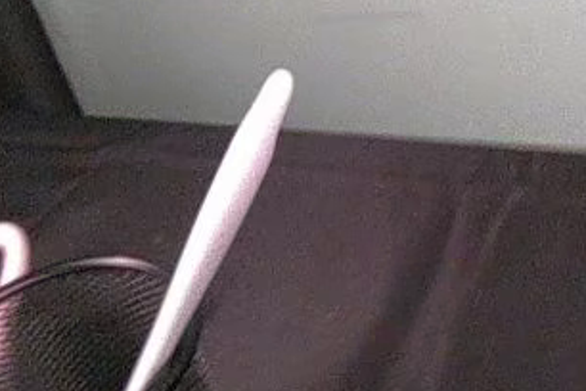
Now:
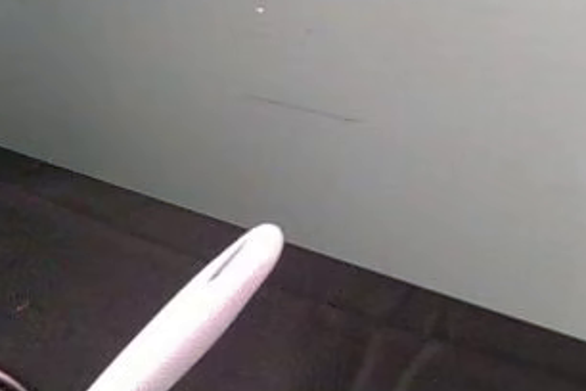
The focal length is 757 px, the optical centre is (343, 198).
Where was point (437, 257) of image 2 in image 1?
[532, 125]
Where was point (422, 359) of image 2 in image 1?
[509, 204]
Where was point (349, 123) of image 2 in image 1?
[417, 18]
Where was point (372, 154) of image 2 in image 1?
[446, 42]
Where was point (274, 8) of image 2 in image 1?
out of view
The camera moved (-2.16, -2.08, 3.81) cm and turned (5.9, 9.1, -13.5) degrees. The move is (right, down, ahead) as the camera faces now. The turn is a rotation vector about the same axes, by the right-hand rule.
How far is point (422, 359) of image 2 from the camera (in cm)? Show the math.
Same point in image 1: (509, 204)
Lens distortion: small
Without the rotation = (509, 204) rotated by (-5.9, -9.1, 13.5) degrees = (373, 305)
Shift in y = 305 - 359 = -54 px
Pixels from centre = 305 - 198 = 107 px
Depth = (focal length * move down - pixels from centre * move ahead) / shift = (757 * (-2.08) - 107 * 3.81) / (-54) = (-1574.56 - 407.67) / (-54) = -1982.23 / (-54) = 36.7 cm
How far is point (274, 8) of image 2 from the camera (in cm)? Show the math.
Same point in image 1: out of view, so can't triangulate
Depth: about 73.0 cm
